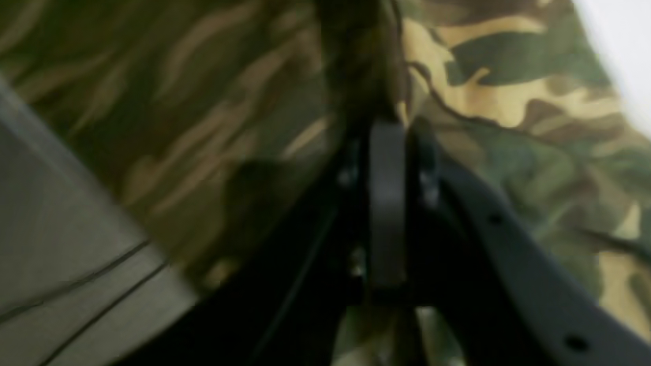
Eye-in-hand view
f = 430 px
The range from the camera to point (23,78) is 25.3 cm.
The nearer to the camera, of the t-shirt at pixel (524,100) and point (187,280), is the t-shirt at pixel (524,100).
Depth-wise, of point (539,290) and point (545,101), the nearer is point (539,290).
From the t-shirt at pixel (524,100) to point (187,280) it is 19.3 cm.
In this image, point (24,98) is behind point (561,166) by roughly 7.4 cm.
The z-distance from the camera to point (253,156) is 23.1 cm.
